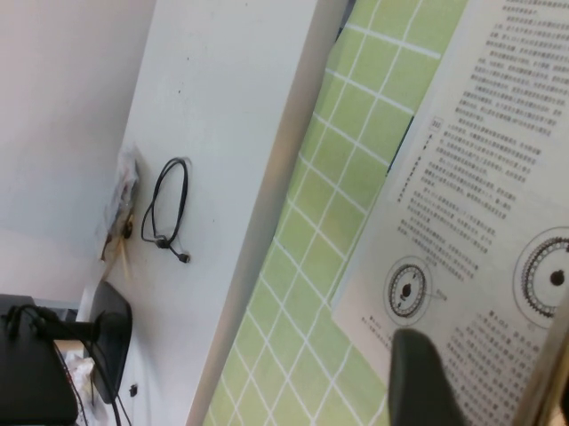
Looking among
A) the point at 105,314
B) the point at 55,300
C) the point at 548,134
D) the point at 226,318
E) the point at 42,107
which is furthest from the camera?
the point at 55,300

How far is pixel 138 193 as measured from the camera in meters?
0.931

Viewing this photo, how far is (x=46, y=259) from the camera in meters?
1.157

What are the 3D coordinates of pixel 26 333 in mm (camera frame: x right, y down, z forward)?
(-395, 167, 838)

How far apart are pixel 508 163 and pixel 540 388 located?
11.6 cm

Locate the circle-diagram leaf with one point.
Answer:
(480, 223)

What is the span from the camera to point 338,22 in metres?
0.550

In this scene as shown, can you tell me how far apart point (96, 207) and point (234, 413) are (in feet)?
2.485

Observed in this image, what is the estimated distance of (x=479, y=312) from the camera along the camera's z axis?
281mm

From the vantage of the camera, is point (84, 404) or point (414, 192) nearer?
point (414, 192)

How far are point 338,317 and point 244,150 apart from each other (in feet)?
0.941

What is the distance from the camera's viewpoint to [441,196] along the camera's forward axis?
13.03 inches

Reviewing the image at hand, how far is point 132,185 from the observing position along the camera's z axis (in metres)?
0.916

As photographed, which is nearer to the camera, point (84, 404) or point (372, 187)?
point (372, 187)

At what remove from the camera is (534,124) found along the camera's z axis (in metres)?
0.281

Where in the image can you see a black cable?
[164, 209]

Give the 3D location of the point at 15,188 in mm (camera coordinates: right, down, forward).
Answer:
(-529, -72, 1078)

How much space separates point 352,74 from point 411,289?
0.211 m

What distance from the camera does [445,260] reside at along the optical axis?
1.030ft
